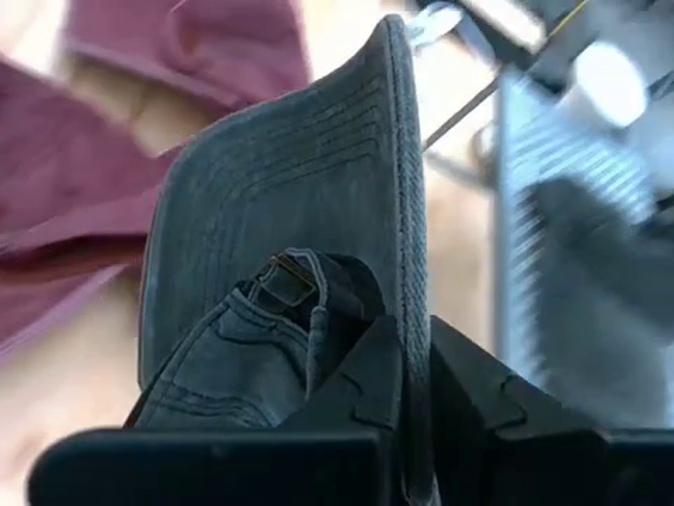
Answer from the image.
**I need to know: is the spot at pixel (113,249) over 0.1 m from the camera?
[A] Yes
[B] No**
A

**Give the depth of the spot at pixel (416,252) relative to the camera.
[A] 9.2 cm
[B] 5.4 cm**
A

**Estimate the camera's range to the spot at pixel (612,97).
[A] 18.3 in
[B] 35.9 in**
A

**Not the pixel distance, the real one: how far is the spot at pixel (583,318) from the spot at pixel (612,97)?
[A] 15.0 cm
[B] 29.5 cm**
B

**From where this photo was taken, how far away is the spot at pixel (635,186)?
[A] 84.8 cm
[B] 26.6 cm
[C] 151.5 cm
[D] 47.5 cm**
D

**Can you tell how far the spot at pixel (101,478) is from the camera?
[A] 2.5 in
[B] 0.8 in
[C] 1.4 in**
C

